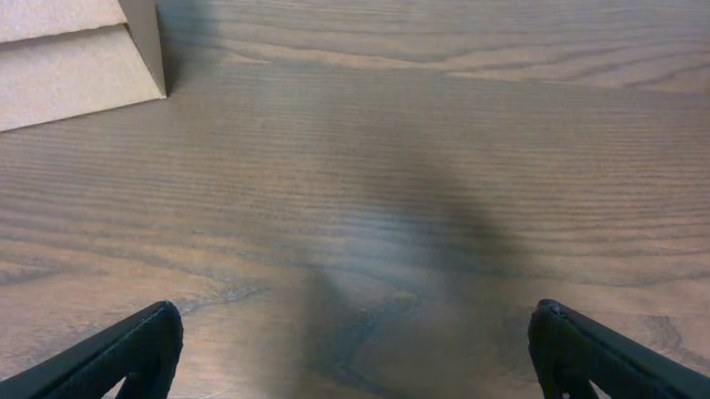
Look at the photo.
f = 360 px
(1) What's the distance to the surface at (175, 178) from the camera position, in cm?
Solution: Close to 22.7 centimeters.
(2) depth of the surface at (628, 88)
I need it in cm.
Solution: I'd estimate 28.6 centimeters.
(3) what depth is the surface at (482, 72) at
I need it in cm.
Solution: Around 28.9 centimeters.
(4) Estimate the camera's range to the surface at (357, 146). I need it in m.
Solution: I'd estimate 0.246 meters.
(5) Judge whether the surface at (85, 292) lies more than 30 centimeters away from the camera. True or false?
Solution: false
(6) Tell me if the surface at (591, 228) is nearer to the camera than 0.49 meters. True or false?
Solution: true
